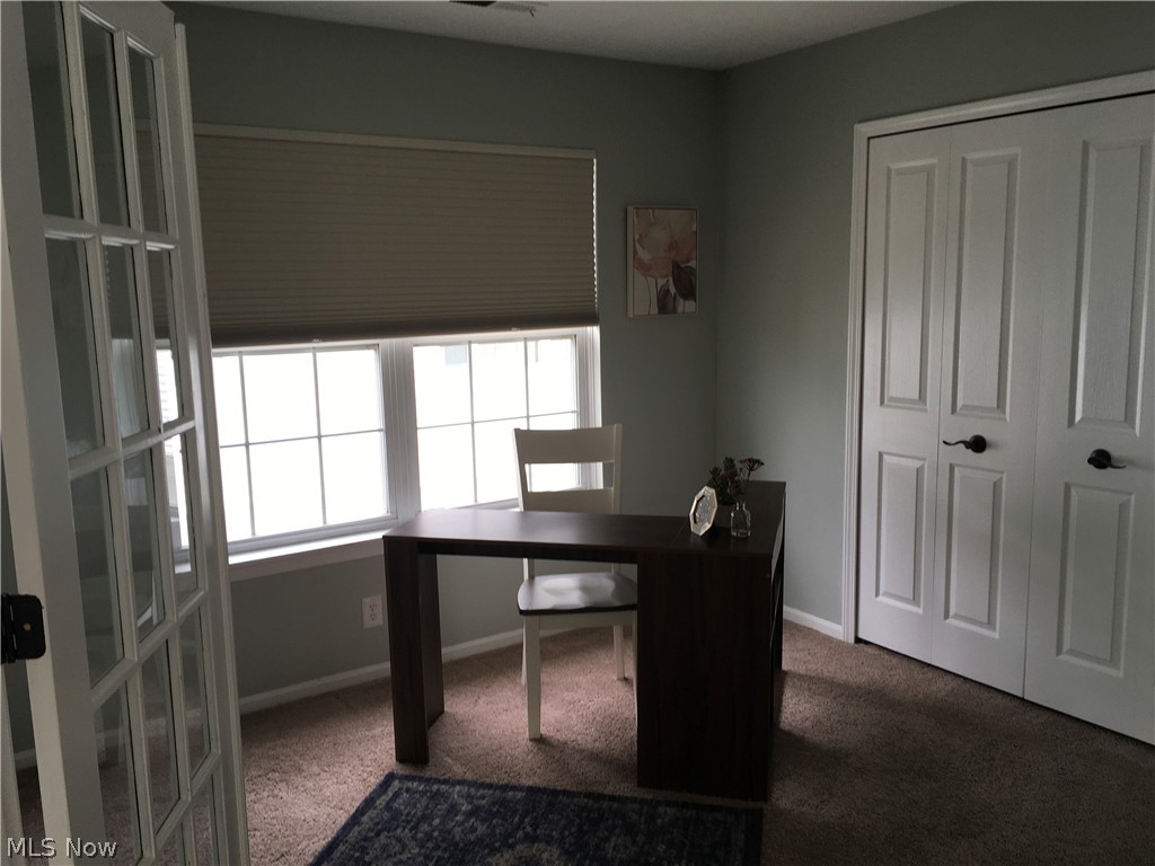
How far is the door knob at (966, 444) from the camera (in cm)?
347.7
